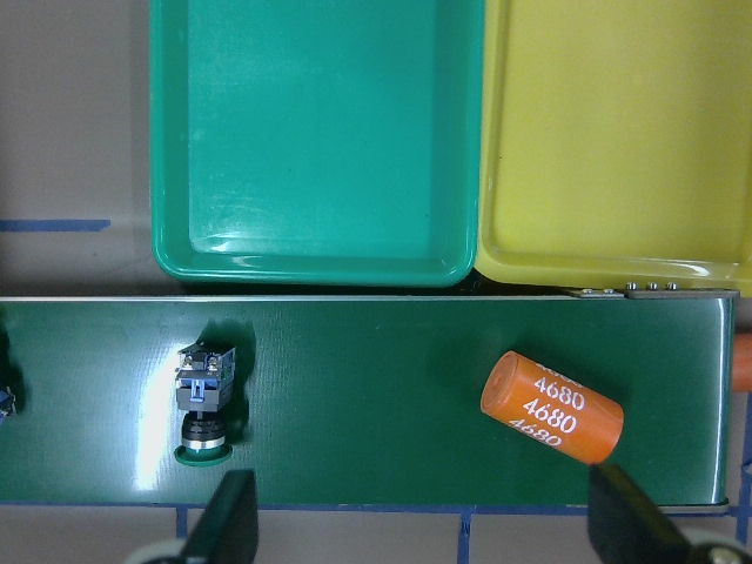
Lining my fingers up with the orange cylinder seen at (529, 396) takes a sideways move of 3.3 inches right.
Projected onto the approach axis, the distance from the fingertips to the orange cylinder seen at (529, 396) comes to 7.3 inches.
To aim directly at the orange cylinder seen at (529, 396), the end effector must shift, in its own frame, down.
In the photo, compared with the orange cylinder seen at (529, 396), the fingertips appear lower.
